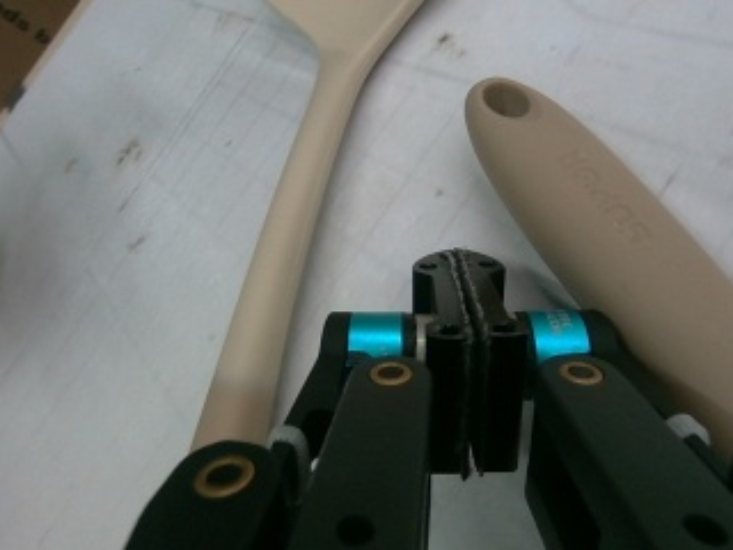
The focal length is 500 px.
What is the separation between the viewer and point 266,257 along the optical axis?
13.0cm

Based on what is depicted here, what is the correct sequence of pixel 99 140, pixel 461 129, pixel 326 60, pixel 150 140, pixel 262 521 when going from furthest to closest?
pixel 99 140 > pixel 150 140 > pixel 326 60 > pixel 461 129 > pixel 262 521

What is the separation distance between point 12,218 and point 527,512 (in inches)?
11.75

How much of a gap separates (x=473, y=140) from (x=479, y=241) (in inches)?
0.99

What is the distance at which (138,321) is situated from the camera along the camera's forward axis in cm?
18.1

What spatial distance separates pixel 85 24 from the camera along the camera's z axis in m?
0.332

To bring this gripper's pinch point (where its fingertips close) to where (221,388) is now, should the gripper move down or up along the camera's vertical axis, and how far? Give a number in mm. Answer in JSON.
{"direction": "down", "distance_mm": 21}

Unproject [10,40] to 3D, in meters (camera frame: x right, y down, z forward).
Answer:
(-1.005, -0.666, 1.478)

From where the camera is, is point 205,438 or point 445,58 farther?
point 445,58

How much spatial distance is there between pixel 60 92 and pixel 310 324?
0.888ft

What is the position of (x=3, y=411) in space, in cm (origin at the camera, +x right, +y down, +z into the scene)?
(-14.6, 5.5, 21.1)

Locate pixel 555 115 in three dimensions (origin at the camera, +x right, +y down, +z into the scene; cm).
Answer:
(3.6, -3.1, 9.3)

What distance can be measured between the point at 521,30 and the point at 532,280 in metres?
0.077

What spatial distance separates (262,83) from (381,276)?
0.350 ft

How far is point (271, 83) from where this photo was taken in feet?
0.620

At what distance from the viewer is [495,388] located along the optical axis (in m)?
0.071

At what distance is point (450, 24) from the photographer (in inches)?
5.79

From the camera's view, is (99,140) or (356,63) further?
(99,140)

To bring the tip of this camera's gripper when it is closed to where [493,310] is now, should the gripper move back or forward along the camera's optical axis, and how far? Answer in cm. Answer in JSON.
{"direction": "back", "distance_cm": 3.5}

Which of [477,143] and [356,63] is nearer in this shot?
[477,143]

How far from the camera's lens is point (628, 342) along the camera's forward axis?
72mm

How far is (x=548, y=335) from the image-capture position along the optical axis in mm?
74

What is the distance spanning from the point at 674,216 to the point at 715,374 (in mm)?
40

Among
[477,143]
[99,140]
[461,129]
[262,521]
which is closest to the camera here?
[262,521]

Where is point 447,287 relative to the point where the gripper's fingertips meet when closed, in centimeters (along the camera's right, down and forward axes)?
(-0.3, -0.4, -2.6)

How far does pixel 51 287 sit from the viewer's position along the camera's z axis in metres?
0.226

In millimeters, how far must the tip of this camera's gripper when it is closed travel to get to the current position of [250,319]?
48
